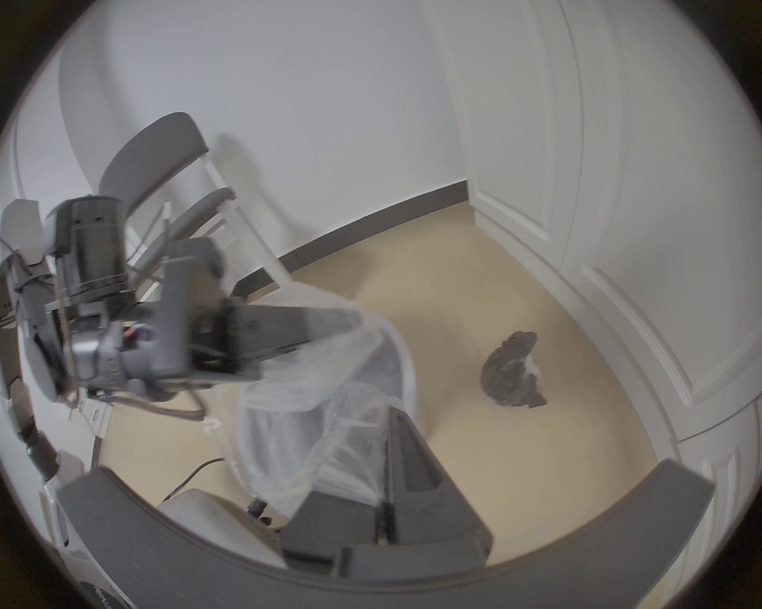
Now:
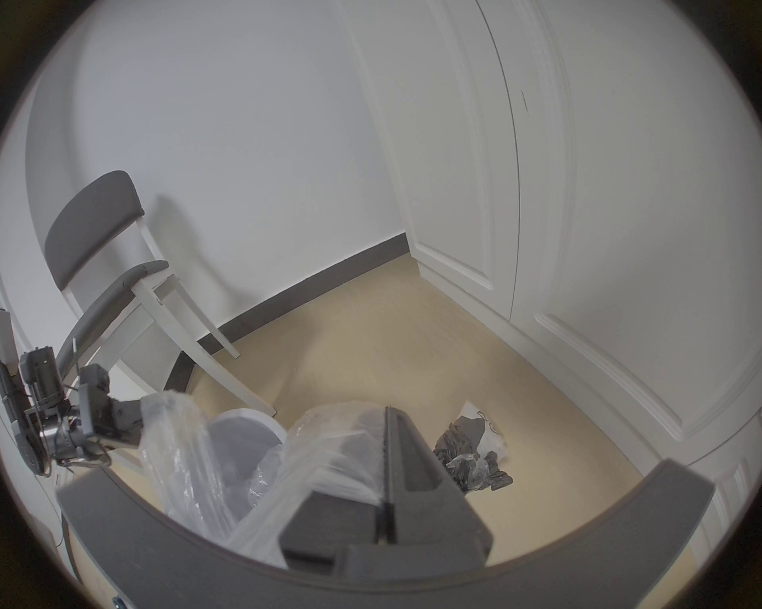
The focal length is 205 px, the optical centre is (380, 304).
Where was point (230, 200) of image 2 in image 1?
[295, 138]
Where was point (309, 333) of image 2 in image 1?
[366, 266]
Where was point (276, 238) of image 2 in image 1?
[339, 175]
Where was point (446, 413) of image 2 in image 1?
[493, 347]
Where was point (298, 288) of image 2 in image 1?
[356, 225]
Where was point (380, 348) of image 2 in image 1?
[435, 284]
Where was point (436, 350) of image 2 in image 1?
[487, 291]
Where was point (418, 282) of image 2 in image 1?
[474, 230]
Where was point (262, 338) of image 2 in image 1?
[319, 270]
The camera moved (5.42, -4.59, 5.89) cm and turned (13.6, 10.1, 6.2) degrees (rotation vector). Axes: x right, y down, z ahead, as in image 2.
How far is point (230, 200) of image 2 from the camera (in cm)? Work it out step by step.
Same point in image 1: (295, 138)
Lens distortion: too large to triangulate
Depth ≈ 53.6 cm
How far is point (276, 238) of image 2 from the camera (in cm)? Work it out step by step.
Same point in image 1: (339, 175)
Lens distortion: too large to triangulate
Depth ≈ 66.3 cm
